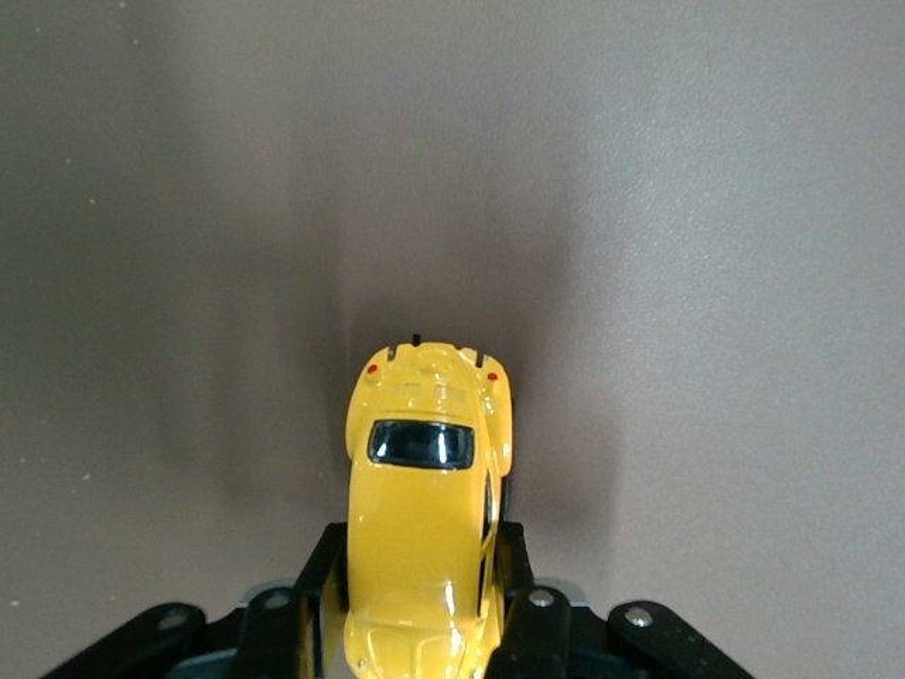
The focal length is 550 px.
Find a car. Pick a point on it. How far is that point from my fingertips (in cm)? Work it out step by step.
Where the fingertips would meet: pixel (422, 552), depth ≈ 16.4 cm
Car: pixel (429, 423), depth ≈ 13.4 cm
Forward = object depth − fingertip depth = 13.4 − 16.4 = -3.0 cm
Right of the fingertips ≈ 0.4 cm
Down from the fingertips ≈ -4.3 cm
Straight-line distance = √(forward² + right² + down²) = √((-3.0)² + 0.4² + (-4.3)²) = 5.3 cm
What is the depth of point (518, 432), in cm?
16.4
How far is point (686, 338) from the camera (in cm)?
15.3
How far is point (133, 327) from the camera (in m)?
0.171
